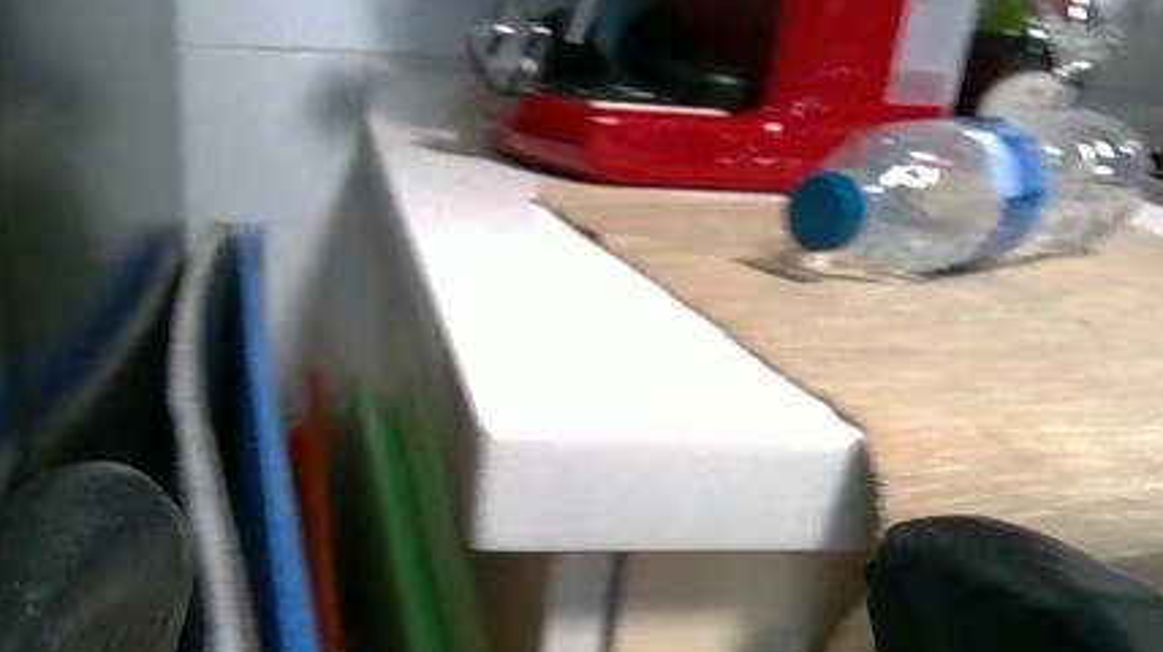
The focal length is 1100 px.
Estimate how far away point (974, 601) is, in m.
0.087
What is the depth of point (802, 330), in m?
0.364
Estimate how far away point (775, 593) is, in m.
0.313
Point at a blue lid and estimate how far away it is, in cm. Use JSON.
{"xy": [827, 207], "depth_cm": 40.8}
